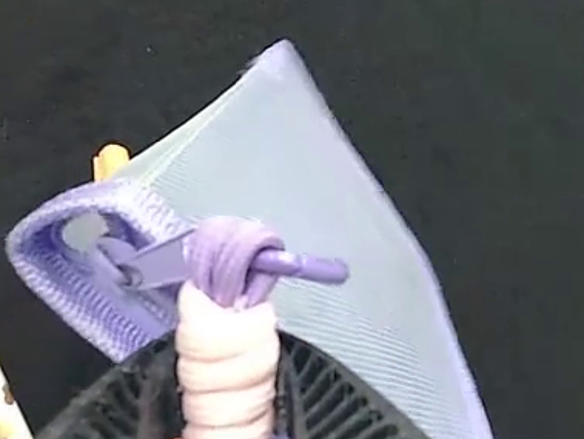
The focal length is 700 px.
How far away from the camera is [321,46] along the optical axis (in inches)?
13.70

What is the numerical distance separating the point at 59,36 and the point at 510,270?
0.235 m

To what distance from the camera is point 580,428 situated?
1.077 ft

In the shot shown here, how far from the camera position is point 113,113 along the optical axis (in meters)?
0.300

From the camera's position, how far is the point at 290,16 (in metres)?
0.348

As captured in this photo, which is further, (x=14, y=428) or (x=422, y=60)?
(x=422, y=60)

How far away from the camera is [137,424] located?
0.103 m

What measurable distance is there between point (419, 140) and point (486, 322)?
94 millimetres

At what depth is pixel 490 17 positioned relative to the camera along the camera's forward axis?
15.54 inches

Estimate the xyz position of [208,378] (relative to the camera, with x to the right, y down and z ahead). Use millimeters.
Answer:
(-14, 26, 114)

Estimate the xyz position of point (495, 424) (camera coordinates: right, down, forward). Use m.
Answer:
(0.091, 0.092, 0.313)

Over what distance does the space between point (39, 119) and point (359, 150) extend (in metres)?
0.145

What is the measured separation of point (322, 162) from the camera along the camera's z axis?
318 millimetres

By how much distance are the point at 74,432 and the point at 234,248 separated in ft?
0.123

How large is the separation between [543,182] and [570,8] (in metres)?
0.119

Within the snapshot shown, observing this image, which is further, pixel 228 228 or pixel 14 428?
pixel 14 428

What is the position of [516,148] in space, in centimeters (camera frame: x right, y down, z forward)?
(11.7, -3.7, 37.1)

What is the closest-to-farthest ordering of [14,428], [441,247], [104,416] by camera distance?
[104,416] → [14,428] → [441,247]

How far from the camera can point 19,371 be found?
25.2 cm

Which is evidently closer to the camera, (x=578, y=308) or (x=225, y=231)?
(x=225, y=231)

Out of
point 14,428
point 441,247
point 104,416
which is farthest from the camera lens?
point 441,247

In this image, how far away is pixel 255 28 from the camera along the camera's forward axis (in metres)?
0.338

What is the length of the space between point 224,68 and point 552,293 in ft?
0.634
